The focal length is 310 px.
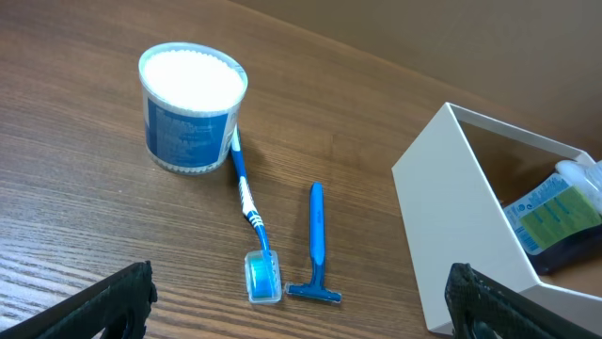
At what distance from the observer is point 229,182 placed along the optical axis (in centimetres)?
27.9

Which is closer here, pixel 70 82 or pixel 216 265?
pixel 216 265

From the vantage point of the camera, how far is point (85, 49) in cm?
33.1

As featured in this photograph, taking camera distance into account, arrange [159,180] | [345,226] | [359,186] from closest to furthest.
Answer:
[159,180], [345,226], [359,186]

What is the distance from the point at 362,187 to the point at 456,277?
0.24 m

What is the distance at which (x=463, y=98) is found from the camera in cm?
59.2

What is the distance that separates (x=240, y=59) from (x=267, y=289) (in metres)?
0.32

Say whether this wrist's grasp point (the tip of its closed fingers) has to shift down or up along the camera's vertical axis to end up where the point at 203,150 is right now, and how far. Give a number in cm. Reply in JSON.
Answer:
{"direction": "up", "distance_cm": 5.0}

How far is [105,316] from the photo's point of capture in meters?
0.07

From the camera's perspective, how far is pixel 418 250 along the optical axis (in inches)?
10.95

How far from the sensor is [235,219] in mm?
255

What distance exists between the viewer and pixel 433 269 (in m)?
0.25

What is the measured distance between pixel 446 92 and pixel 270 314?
0.54 meters

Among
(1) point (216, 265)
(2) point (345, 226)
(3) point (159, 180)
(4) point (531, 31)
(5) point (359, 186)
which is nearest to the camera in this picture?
(1) point (216, 265)

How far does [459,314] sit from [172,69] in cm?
23.4

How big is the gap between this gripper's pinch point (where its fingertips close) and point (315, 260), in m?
0.15

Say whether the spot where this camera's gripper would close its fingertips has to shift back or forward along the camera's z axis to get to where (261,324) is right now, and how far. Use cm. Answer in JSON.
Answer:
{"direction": "forward", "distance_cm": 11.4}

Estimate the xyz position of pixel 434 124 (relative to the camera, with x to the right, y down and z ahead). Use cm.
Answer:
(13.1, -4.5, 30.3)

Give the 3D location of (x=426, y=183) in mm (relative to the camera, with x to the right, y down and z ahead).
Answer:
(119, 12, 291)

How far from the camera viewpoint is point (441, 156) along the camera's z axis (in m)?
0.28

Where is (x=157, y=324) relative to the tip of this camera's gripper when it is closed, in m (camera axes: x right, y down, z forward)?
(-0.089, 0.062, 0.093)

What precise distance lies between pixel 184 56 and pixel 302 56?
0.896 ft

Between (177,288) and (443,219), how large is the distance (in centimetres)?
21.1

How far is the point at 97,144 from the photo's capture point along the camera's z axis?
25.8cm

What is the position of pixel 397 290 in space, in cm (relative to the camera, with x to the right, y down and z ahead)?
(8.2, 10.3, 26.2)

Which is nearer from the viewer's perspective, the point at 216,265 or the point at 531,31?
the point at 216,265

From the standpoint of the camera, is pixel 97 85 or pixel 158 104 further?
pixel 97 85
